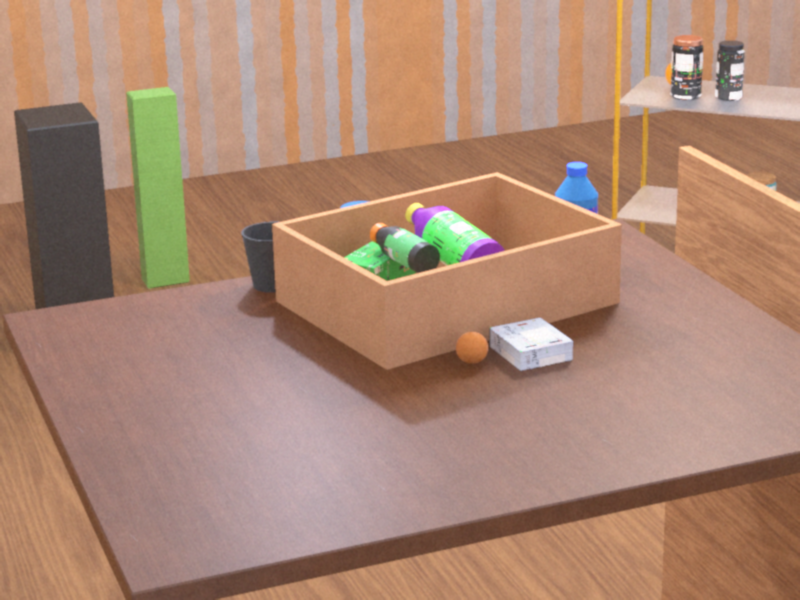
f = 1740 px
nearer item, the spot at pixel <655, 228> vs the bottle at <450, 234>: the bottle at <450, 234>
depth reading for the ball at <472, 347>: 231 cm
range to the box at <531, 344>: 232 cm
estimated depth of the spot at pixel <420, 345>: 234 cm
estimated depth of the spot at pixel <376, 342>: 233 cm
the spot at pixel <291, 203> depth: 566 cm
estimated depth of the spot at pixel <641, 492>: 201 cm
